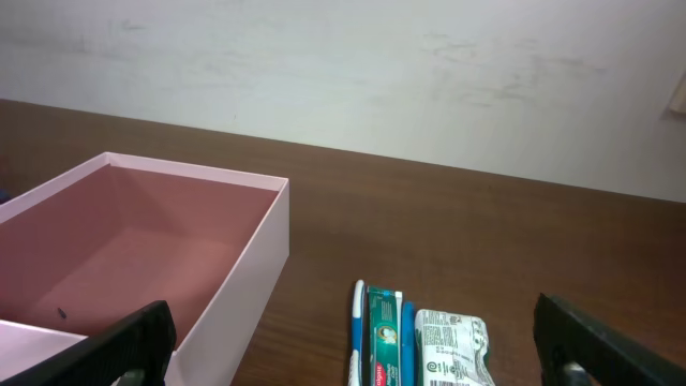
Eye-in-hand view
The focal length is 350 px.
Measured in 3D, the distance from the point at (588, 95) to the point at (650, 193) is 20.1 cm.
Measured in 3D, the distance from the point at (208, 337) to the point at (16, 250) is 20.0 cm.
Measured in 3D, the distance from the point at (62, 240) to the point at (479, 307) is 39.0 cm.
Measured from the camera, the point at (62, 240) is 31.1 cm away.
The z-distance from the camera to the point at (479, 307) is 33.0 cm.
The range from the camera to the point at (208, 337) is 19.7 cm.
When the point at (588, 95) and the point at (394, 271) are compared by camera distance, the farther is the point at (588, 95).
